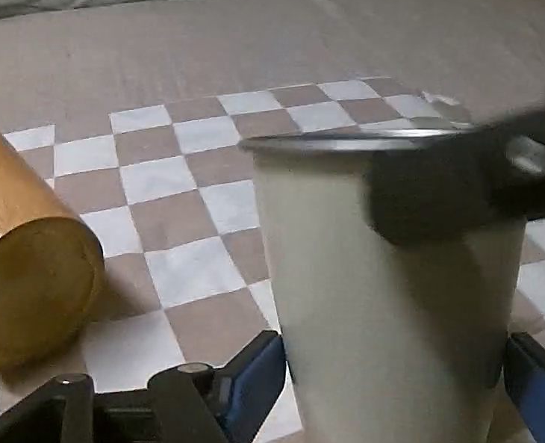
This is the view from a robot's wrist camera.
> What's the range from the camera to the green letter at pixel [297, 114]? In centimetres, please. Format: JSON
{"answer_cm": null}
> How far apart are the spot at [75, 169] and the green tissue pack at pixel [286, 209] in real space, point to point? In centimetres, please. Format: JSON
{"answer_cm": null}
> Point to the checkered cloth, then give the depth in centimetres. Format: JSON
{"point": [158, 191], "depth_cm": 30.3}
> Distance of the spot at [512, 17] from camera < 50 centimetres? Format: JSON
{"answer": false}
